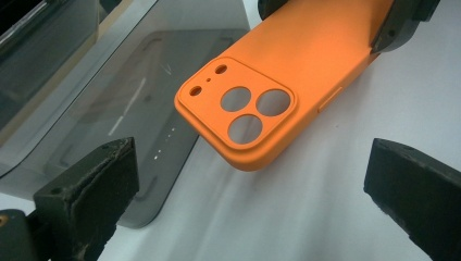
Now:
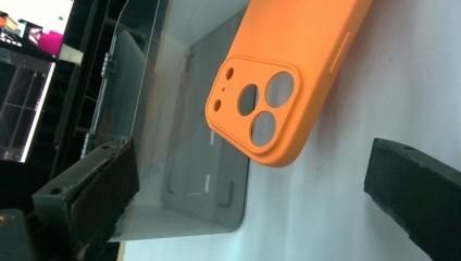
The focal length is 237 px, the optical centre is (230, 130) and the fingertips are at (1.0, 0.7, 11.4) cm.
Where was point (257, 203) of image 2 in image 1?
[178, 206]
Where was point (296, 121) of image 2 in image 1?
[280, 134]
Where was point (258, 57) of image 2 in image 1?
[258, 68]
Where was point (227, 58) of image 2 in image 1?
[222, 55]
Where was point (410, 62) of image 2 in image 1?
[350, 133]
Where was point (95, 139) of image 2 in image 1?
out of view
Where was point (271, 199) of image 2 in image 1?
[196, 205]
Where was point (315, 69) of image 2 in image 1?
[311, 100]
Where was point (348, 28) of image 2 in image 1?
[342, 84]
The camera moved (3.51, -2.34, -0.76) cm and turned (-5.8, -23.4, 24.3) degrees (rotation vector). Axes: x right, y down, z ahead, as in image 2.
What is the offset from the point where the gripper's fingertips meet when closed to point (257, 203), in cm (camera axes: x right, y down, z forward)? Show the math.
Same point in image 1: (178, 206)
Lens distortion: small
With the camera's turn undone = (178, 206) rotated by (5.8, 23.4, -24.3) degrees = (304, 176)
Shift in x = 304 - 257 = 47 px
Pixels from centre = 304 - 230 = 74 px
Depth = (focal length × move right - pixels from centre × move ahead) / shift = (237 × 3.51 - 74 × (-0.76)) / 47 = (831.87 - (-56.24)) / 47 = 888.11 / 47 = 18.9 cm
Right of the camera = (x - centre x) × depth / focal length = (257 - 230) × 18.9 / 237 = 2.2 cm
Down from the camera = (y - centre y) × depth / focal length = (203 - 130) × 18.9 / 237 = 5.8 cm
From the fingertips = (right, down, depth) - fingertips = (2.2, 5.8, 18.9) - (1.0, 0.7, 11.4) = (1.2, 5.1, 7.5) cm
Between the fingers? no
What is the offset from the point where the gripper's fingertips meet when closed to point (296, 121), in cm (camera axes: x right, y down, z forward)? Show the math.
Same point in image 1: (280, 134)
Lens distortion: small
With the camera's turn undone = (280, 134) rotated by (5.8, 23.4, -24.3) degrees = (386, 60)
Shift in x = 386 - 296 = 90 px
Pixels from centre = 386 - 230 = 156 px
Depth = (focal length × move right - pixels from centre × move ahead) / shift = (237 × 3.51 - 156 × (-0.76)) / 90 = (831.87 - (-118.56)) / 90 = 950.43 / 90 = 10.6 cm
Right of the camera = (x - centre x) × depth / focal length = (296 - 230) × 10.6 / 237 = 3.0 cm
Down from the camera = (y - centre y) × depth / focal length = (121 - 130) × 10.6 / 237 = -0.4 cm
From the fingertips = (right, down, depth) - fingertips = (3.0, -0.4, 10.6) - (1.0, 0.7, 11.4) = (2.0, -1.1, -0.8) cm
Between the fingers? maybe
